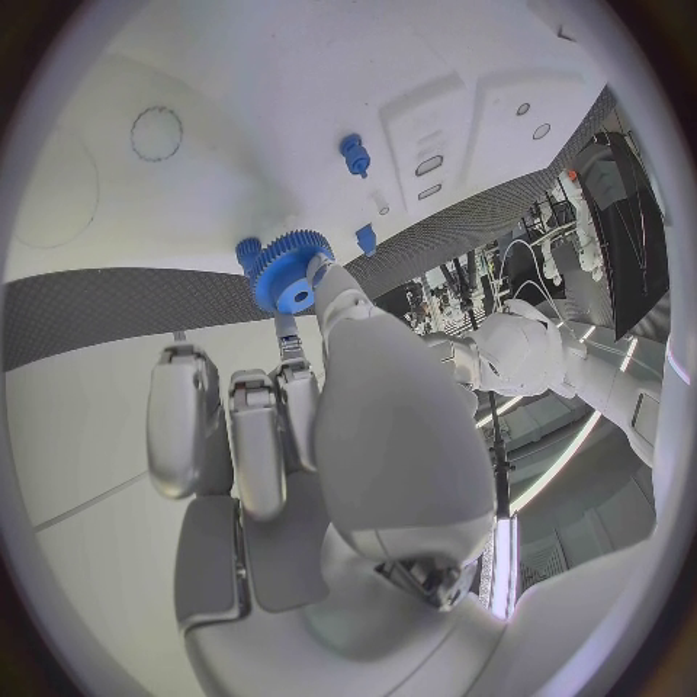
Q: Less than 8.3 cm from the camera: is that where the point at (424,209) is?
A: no
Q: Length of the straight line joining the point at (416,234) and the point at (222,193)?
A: 27.4 cm
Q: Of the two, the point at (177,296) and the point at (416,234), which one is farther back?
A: the point at (416,234)
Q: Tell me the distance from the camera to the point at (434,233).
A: 29.0 cm
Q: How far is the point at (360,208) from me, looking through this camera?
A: 16.8 cm
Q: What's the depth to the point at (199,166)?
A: 6.7 cm
